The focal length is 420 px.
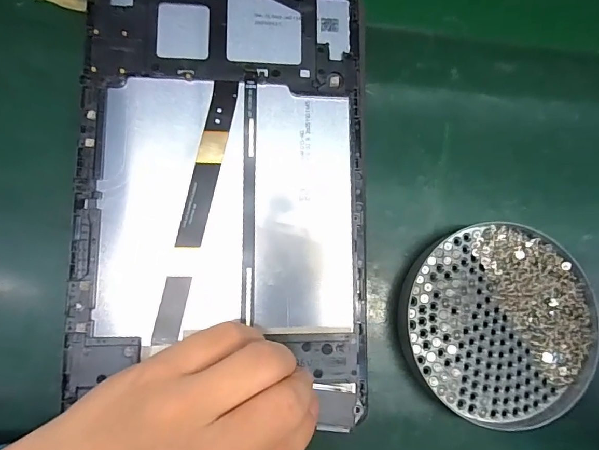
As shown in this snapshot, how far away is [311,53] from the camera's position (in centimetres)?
23.9

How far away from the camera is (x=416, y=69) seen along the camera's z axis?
0.27 m

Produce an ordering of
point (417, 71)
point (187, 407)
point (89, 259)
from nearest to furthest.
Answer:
1. point (187, 407)
2. point (89, 259)
3. point (417, 71)

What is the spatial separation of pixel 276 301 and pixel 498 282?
13.3 centimetres

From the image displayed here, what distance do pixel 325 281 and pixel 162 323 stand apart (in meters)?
0.09

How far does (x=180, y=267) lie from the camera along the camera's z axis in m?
0.22

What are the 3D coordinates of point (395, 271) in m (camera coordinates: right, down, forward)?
(0.059, 0.029, 0.254)

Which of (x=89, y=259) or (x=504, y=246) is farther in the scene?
(x=504, y=246)

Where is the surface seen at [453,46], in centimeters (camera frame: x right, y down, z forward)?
(10.3, -11.9, 27.9)

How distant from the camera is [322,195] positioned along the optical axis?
230 mm

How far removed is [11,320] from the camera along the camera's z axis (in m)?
0.23

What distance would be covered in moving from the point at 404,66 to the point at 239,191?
0.453ft

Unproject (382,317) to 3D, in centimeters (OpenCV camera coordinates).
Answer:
(5.0, 5.6, 24.8)

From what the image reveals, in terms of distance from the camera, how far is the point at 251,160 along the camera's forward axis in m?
0.23

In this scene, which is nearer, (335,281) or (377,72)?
(335,281)

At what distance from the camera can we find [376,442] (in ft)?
0.78

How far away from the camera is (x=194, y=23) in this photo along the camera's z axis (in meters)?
0.24

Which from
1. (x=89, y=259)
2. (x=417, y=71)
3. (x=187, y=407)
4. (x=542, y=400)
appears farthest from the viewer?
(x=417, y=71)

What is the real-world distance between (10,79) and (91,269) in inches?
5.63

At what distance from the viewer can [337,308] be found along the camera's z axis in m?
0.22

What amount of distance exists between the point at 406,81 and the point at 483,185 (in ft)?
0.27

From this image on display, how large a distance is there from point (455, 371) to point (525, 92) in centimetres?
18.9

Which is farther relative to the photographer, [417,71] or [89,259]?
[417,71]
